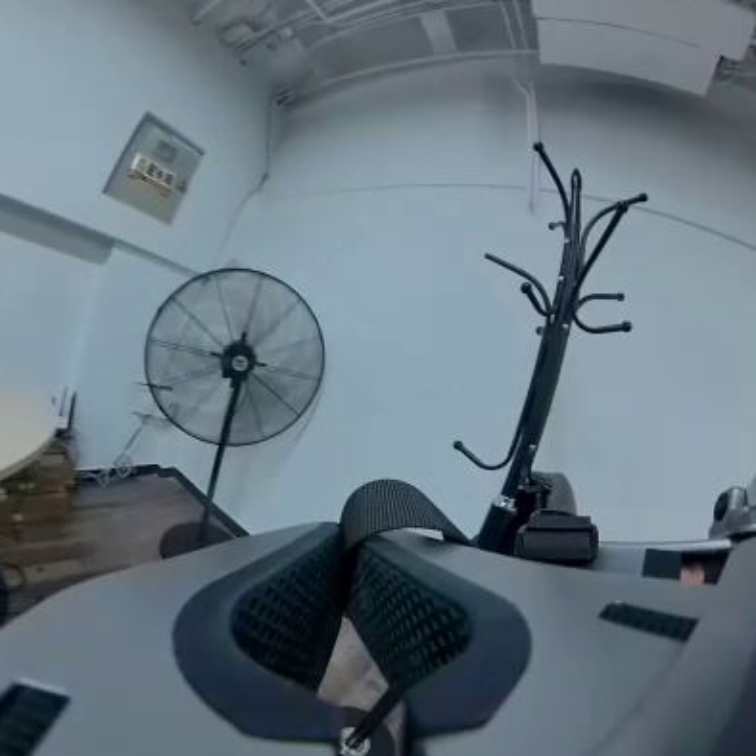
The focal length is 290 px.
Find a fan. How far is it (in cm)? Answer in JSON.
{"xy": [233, 346], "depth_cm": 134.4}
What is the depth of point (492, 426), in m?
1.116
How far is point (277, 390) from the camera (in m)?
1.467
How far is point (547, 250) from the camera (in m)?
1.085
